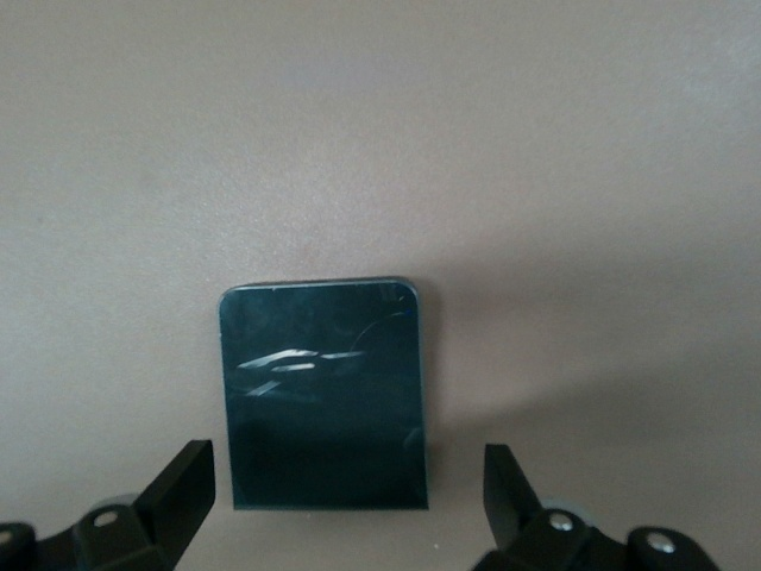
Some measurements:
What is the fingertip distance to the phone located at (324, 393)? 24 millimetres.
